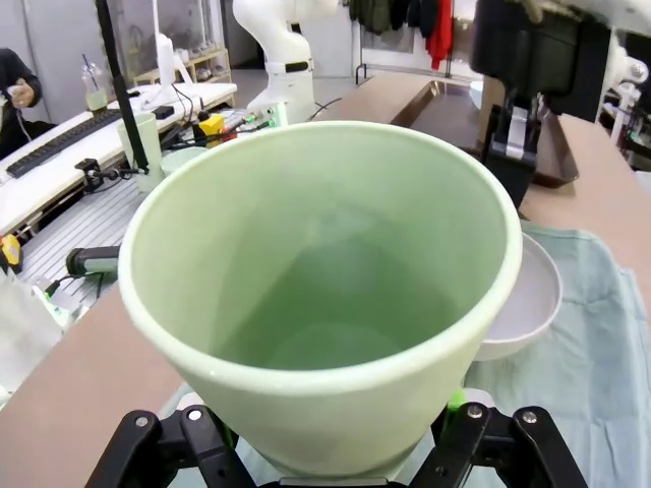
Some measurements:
| more remote of the green cup near 327,273 and the grey bowl near 524,296 | the grey bowl |
| line length the grey bowl near 524,296 to the green cup near 327,273 | 17 cm |
| true distance point 331,239 to point 292,38 | 80 cm |
| point 342,82 / point 11,287 distance | 429 cm |
| farther from viewpoint point 143,99 vs point 331,239 | point 143,99 |
| farther of point 292,38 and point 453,161 | point 292,38 |
| point 291,307 depth | 14 cm |
| depth reading for point 11,287 | 32 cm |
